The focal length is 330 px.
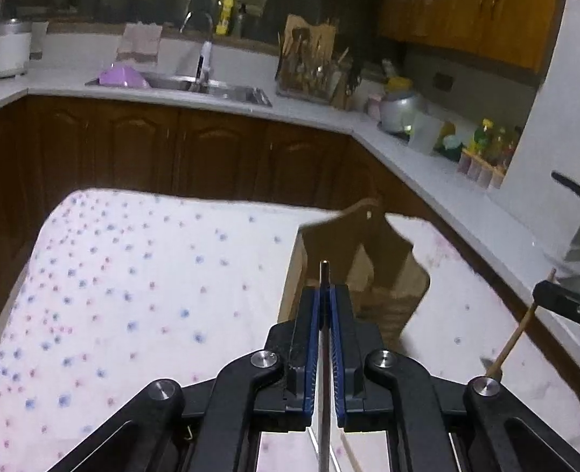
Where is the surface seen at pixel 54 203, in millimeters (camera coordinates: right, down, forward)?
(-1074, -121, 1229)

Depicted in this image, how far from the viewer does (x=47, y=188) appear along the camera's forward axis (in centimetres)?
118.0

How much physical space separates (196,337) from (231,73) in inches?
61.64

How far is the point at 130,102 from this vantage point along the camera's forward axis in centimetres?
109.4

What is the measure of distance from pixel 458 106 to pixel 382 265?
142.5 centimetres

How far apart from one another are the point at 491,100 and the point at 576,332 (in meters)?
1.185

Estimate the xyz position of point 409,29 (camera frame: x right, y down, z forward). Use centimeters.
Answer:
(58.4, -102.9, 135.7)

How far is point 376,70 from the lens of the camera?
181.6 centimetres

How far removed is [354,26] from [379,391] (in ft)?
6.863

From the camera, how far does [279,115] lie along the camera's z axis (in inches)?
49.23

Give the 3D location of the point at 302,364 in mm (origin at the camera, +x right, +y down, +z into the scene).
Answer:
(3, 33, 82)

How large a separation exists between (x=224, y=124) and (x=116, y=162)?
18.90 inches

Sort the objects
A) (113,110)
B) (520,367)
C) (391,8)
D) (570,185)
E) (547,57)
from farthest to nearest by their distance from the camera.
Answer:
(391,8), (113,110), (547,57), (570,185), (520,367)

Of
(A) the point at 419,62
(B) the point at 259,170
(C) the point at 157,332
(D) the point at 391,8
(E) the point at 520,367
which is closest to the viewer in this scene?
(C) the point at 157,332

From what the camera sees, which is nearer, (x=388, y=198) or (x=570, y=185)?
(x=570, y=185)

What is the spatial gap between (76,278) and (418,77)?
6.503 feet

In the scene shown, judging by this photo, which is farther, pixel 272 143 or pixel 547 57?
pixel 272 143

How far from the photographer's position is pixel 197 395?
7.5 centimetres

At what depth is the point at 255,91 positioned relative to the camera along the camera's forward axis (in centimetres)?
154.3

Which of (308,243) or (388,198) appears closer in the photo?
(308,243)

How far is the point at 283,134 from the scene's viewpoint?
130.1cm

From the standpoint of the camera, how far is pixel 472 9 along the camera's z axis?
36.84 inches

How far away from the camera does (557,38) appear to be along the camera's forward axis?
645mm
